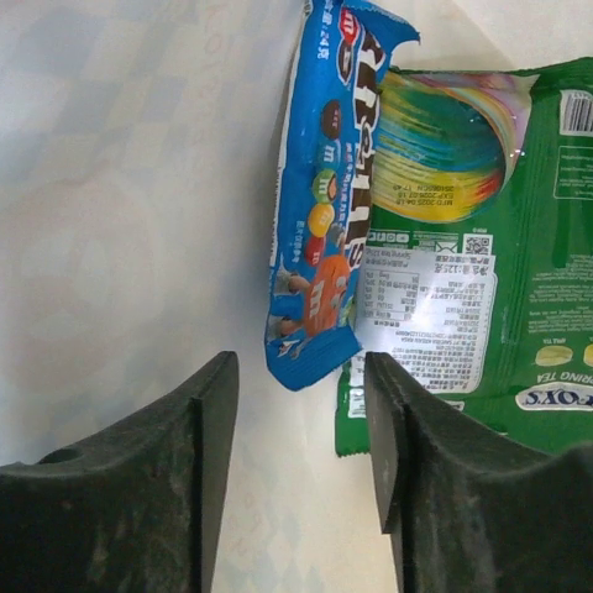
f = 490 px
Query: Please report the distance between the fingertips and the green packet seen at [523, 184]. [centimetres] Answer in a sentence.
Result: The gap between the jaw tips and the green packet seen at [523, 184] is about 12.5 centimetres.
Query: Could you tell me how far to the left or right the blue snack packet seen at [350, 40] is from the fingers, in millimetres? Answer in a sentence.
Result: I need to move sideways to line up with the blue snack packet seen at [350, 40], and the move is 17 millimetres right.
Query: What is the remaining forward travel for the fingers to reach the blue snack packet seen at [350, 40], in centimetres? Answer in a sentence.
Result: Counting only the direction the gripper points, the blue snack packet seen at [350, 40] is ahead of the jaw tips by 8.6 centimetres.
